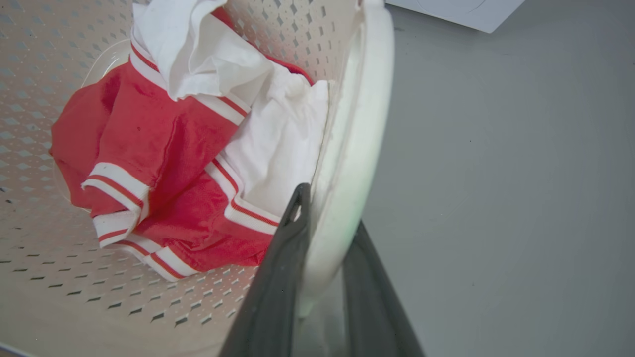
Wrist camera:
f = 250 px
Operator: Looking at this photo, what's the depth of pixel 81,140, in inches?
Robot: approximately 7.2 inches
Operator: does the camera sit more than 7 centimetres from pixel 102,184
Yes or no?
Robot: yes
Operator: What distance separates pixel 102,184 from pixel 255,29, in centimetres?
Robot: approximately 16.1 centimetres
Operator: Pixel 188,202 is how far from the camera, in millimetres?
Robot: approximately 186 millimetres
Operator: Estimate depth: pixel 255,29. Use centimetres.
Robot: approximately 19.8 centimetres
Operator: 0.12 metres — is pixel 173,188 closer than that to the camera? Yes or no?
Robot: no
